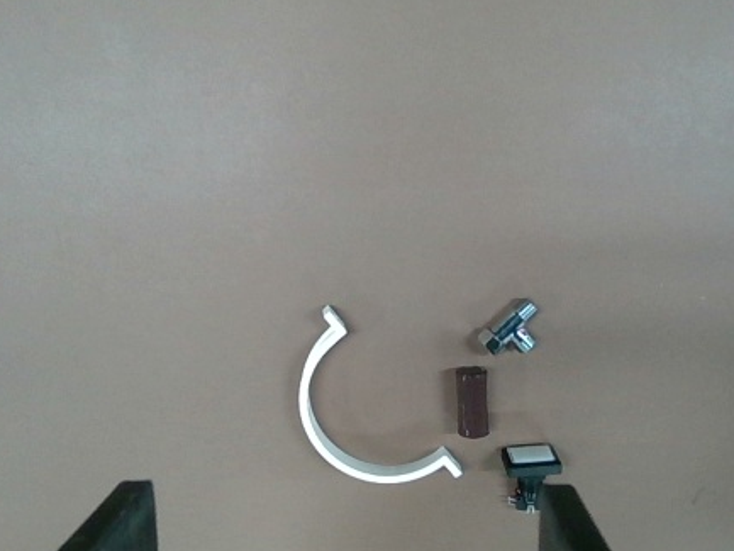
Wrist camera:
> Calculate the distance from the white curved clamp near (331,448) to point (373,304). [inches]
They're about 6 inches apart.
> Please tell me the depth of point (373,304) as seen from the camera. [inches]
24 inches or so.
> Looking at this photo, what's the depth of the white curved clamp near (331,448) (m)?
Roughly 0.61 metres.
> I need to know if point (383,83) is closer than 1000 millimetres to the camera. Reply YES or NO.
YES
